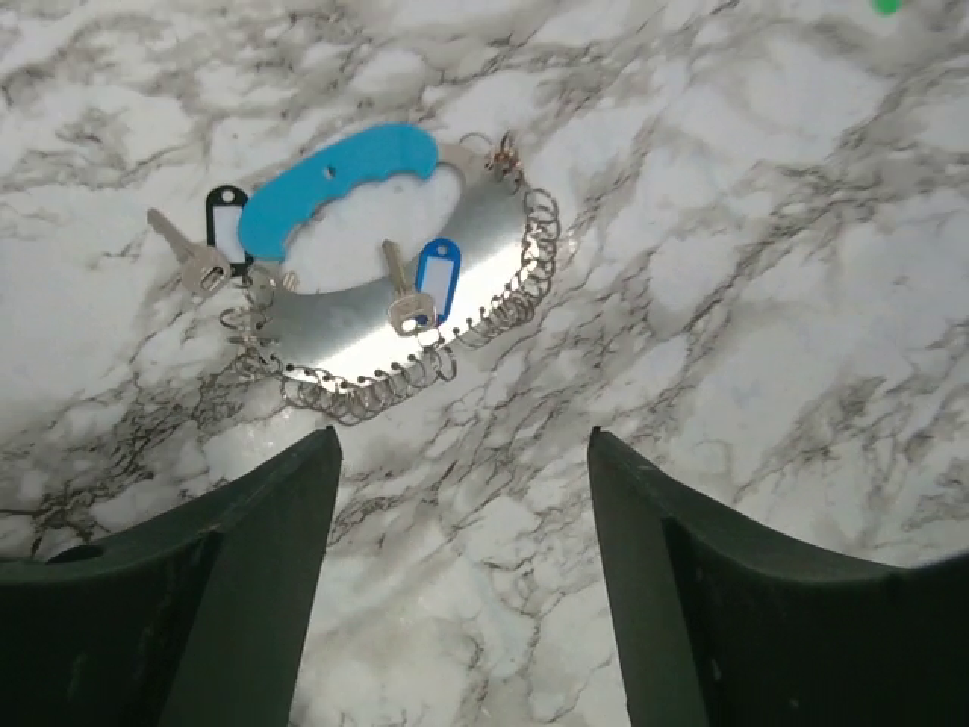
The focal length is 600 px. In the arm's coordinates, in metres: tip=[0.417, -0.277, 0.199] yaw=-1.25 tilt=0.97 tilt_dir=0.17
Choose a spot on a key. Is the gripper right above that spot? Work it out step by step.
Key: pixel (194, 261)
Spot straight below the gripper: (409, 430)
Error right in the image ≈ -0.111 m
Error up in the image ≈ 0.087 m
Image right, in the arm's axes = (cos(yaw), sin(yaw)) = (cos(-1.25), sin(-1.25)) = (0.315, -0.949)
Image up, in the arm's axes = (-sin(yaw), cos(yaw)) = (0.949, 0.315)
Move = error right * image right + error up * image up = -0.111 * (0.315, -0.949) + 0.087 * (0.949, 0.315) = (0.048, 0.133) m
New position = tip + move = (0.417, -0.277) + (0.048, 0.133) = (0.465, -0.144) m
Length of the move = sqrt(0.048^2 + 0.133^2) = 0.141 m
Lined up (within 0.02 m)? 0.141 >= 0.02, so no
